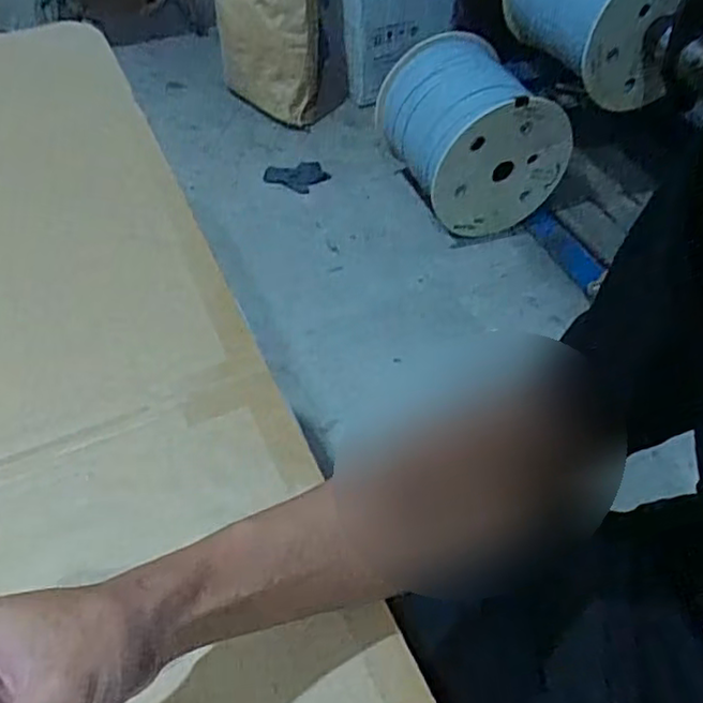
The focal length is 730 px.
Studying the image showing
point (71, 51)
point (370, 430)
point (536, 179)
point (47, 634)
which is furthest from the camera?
point (536, 179)

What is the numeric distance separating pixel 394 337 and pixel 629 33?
782mm

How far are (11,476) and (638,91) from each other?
1552mm

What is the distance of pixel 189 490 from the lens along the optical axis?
485 millimetres

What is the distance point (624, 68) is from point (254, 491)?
4.676ft

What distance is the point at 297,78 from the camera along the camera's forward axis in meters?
2.04

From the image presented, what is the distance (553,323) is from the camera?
1542 millimetres

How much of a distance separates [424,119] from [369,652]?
144.1 cm

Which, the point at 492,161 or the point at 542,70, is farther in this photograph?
the point at 542,70

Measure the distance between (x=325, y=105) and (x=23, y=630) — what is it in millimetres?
2077

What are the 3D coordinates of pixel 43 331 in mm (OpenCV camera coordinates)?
(-243, -16, 578)

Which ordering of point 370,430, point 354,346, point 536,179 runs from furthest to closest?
point 536,179 > point 354,346 > point 370,430

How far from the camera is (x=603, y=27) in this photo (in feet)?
4.82

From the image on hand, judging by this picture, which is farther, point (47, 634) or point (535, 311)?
point (535, 311)

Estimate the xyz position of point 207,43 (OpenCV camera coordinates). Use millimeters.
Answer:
(-430, -919, 2188)

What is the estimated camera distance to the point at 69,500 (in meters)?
0.48

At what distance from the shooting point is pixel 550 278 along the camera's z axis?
161.0 centimetres

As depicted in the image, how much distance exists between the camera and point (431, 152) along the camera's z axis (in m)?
1.62

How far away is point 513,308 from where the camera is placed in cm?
157.1

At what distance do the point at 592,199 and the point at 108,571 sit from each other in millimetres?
1556

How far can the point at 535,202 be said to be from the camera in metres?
1.72

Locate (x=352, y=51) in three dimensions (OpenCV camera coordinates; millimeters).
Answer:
(1, -837, 2050)

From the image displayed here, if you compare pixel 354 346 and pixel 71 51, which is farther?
pixel 354 346
